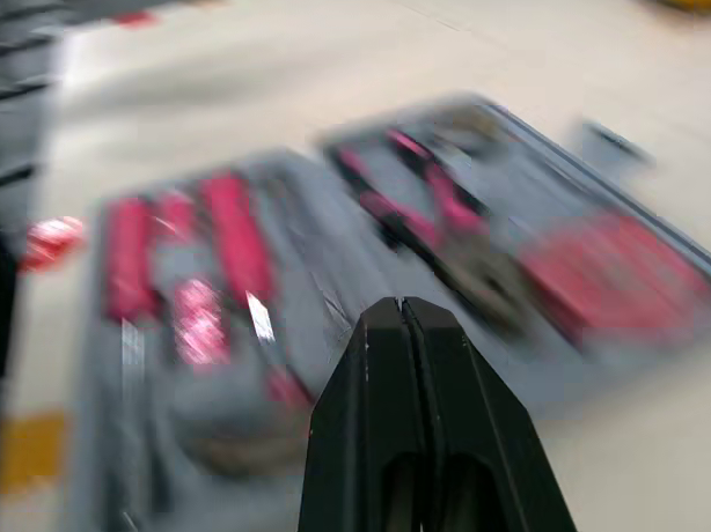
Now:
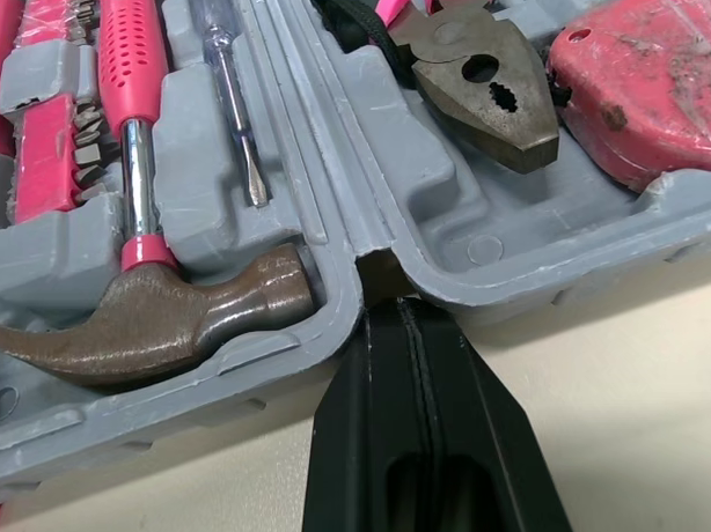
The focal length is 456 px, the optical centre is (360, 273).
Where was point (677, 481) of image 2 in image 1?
out of view
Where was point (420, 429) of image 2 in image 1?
on the gripper
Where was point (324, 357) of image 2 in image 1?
out of view
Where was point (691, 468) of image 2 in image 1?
out of view
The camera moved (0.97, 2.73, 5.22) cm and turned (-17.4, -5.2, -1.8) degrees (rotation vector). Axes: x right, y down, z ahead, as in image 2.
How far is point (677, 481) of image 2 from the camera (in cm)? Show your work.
In image 1: out of view, so can't triangulate
Estimated depth ≈ 8.3 cm
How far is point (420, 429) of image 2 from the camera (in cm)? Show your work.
In image 1: it moves with the camera, so can't triangulate
Estimated depth ≈ 6.0 cm
